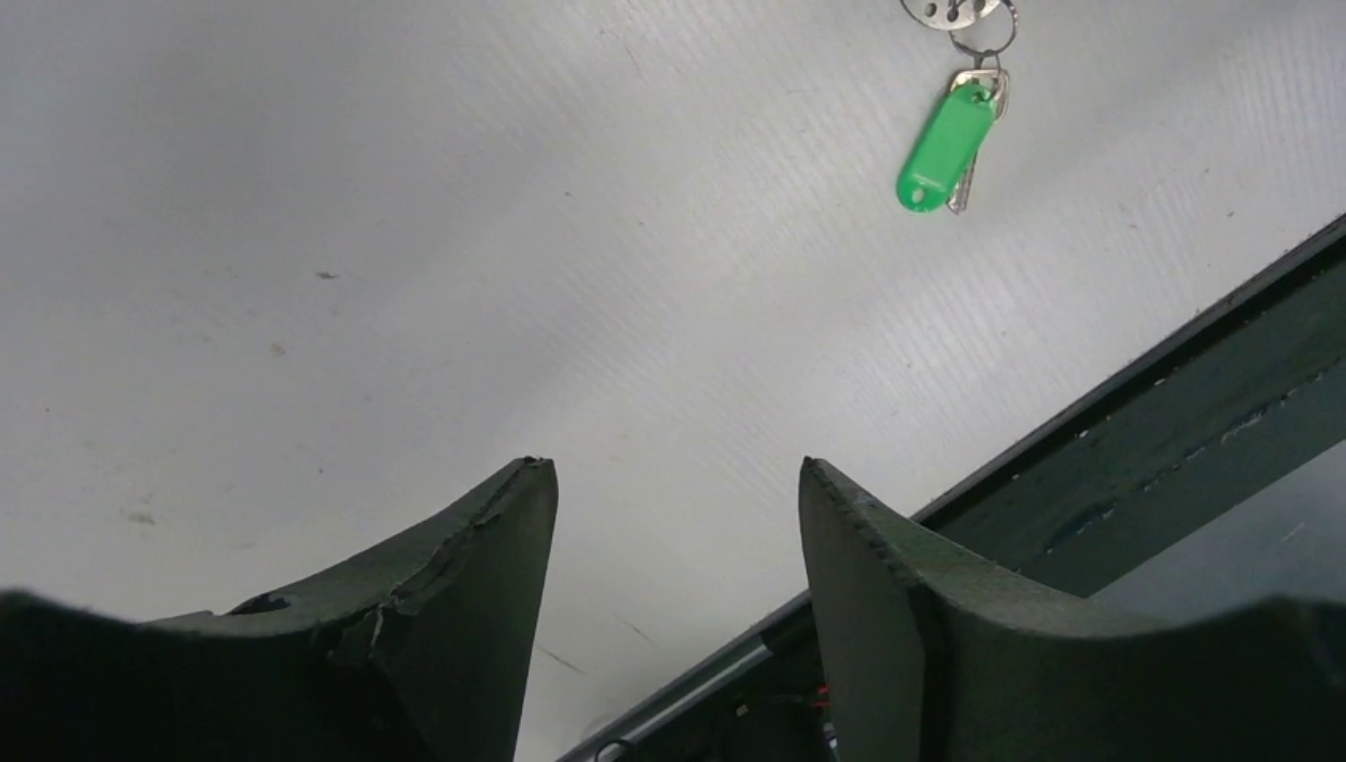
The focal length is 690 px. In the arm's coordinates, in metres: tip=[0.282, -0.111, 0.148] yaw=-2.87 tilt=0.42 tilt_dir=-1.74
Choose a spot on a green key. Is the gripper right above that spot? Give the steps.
Green key: pixel (961, 123)
Where the gripper would land: (616, 274)
Gap right in the image: about 0.127 m
Gap up in the image: about 0.053 m
Image right, in the arm's axes = (cos(yaw), sin(yaw)) = (cos(-2.87), sin(-2.87)) = (-0.963, -0.268)
Image up, in the arm's axes = (-sin(yaw), cos(yaw)) = (0.268, -0.963)
Move = gap right * image right + gap up * image up = 0.127 * (-0.963, -0.268) + 0.053 * (0.268, -0.963) = (-0.108, -0.085) m
Goal = tip + move = (0.282, -0.111) + (-0.108, -0.085) = (0.174, -0.196) m
Distance to move = sqrt((-0.108)^2 + (-0.085)^2) = 0.137 m
Lined up (within 0.02 m)? 0.137 >= 0.02, so no
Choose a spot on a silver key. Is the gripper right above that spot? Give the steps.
Silver key: pixel (992, 78)
Where the gripper would land: (616, 274)
Gap right in the image: about 0.140 m
Gap up in the image: about 0.067 m
Image right, in the arm's axes = (cos(yaw), sin(yaw)) = (cos(-2.87), sin(-2.87)) = (-0.963, -0.268)
Image up, in the arm's axes = (-sin(yaw), cos(yaw)) = (0.268, -0.963)
Move = gap right * image right + gap up * image up = 0.140 * (-0.963, -0.268) + 0.067 * (0.268, -0.963) = (-0.117, -0.102) m
Goal = tip + move = (0.282, -0.111) + (-0.117, -0.102) = (0.165, -0.213) m
Distance to move = sqrt((-0.117)^2 + (-0.102)^2) = 0.155 m
Lined up (within 0.02 m)? 0.155 >= 0.02, so no
